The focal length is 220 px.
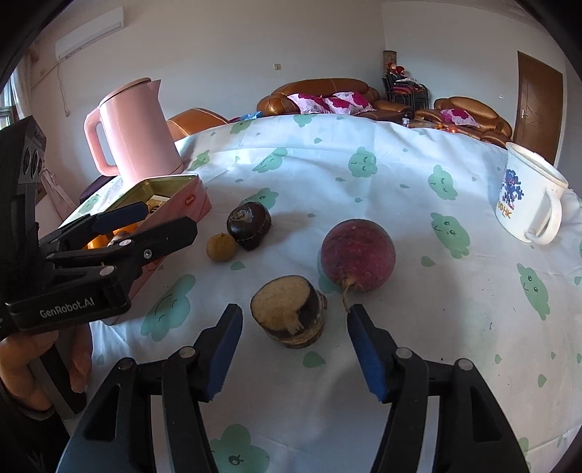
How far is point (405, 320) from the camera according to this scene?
133 millimetres

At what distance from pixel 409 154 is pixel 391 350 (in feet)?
0.985

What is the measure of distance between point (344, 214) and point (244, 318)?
0.464ft

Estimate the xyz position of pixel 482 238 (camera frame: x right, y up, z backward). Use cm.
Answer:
(19.9, 1.2, -17.3)

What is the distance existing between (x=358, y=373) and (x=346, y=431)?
0.037 metres

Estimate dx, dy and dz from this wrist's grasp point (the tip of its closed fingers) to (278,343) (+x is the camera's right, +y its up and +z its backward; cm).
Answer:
(-1.1, -2.3, -0.6)

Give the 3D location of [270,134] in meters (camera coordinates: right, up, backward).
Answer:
(-0.043, 0.209, -0.363)

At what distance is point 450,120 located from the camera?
2.079 meters

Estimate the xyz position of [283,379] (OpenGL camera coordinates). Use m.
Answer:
(-0.006, -0.077, -0.118)

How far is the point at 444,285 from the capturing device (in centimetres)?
14.5

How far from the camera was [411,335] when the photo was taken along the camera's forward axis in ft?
0.406

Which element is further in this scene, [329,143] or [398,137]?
[329,143]

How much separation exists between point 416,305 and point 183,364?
0.146 meters

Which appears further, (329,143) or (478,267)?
(329,143)

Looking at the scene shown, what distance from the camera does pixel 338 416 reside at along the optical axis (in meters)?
0.097

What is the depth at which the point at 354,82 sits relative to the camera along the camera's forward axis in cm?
257.5

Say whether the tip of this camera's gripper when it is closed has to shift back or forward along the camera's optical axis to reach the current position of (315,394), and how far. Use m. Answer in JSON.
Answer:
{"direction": "back", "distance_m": 0.021}

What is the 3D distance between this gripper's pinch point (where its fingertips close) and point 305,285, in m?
0.021

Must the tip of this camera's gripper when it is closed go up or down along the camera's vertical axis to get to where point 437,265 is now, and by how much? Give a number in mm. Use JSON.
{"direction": "up", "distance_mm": 24}

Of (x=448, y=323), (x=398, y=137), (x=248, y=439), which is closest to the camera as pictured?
(x=248, y=439)

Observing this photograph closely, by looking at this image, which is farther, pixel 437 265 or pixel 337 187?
pixel 337 187

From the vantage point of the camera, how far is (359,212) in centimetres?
22.2

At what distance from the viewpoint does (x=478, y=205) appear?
216 mm

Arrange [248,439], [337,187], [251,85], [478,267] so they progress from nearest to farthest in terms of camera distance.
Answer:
[248,439]
[478,267]
[337,187]
[251,85]

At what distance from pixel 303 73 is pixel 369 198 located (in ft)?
10.356

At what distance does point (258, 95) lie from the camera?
7.364 ft

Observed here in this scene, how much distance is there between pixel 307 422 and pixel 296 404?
13mm
